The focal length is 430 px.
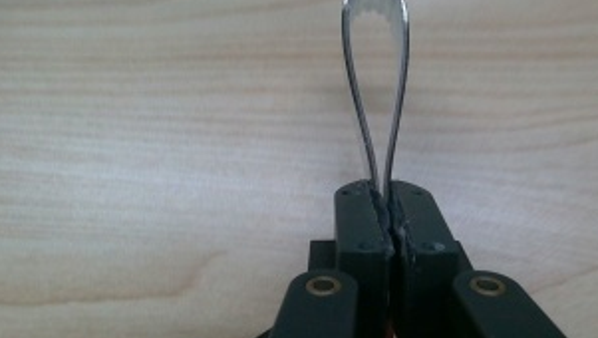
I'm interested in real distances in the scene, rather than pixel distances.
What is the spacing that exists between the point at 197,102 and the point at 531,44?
0.362 feet

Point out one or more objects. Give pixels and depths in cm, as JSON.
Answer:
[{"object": "light wooden table", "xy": [124, 156], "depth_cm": 14.0}]

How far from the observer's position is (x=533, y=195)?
12.2 cm

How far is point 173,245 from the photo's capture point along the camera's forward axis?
5.13 inches

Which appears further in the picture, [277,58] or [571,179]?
[277,58]

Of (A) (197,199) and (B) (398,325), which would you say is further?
(A) (197,199)

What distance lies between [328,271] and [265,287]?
0.053m

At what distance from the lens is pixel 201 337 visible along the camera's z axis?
12.1cm

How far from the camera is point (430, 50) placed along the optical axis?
14.0 cm

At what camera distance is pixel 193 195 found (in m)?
0.134

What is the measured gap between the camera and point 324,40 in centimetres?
14.5

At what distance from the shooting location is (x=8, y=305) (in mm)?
131

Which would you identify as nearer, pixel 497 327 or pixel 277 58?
pixel 497 327

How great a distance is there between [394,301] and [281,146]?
67 millimetres

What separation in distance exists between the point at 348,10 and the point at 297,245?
0.079 meters

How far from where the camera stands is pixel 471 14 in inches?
5.61

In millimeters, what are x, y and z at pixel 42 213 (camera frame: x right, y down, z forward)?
(-77, 14, 138)

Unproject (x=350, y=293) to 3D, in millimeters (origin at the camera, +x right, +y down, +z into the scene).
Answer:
(8, 20, 68)
